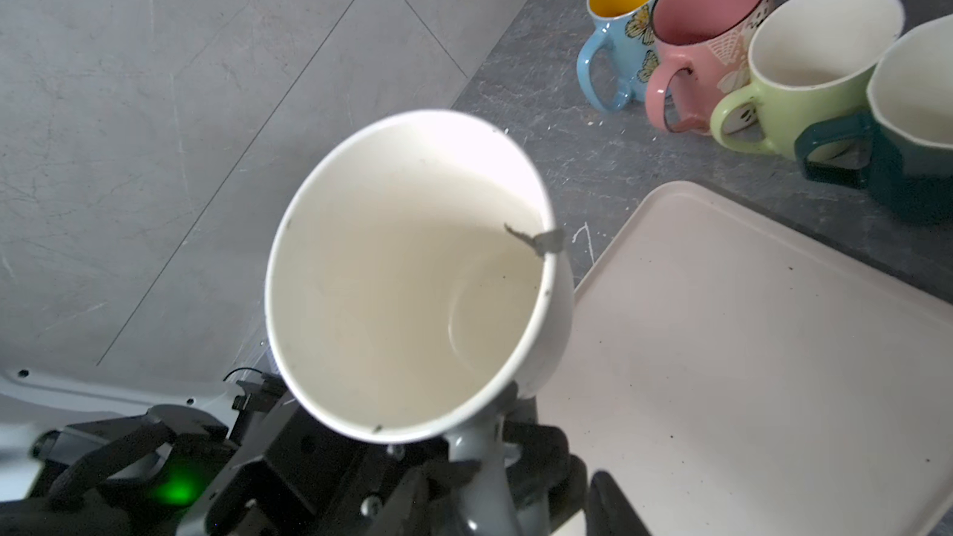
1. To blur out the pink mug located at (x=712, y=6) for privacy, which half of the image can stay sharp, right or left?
Left.
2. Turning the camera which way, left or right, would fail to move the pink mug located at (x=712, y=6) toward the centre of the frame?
Left.
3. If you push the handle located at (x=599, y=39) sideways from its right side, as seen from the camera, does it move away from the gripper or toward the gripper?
Toward the gripper.
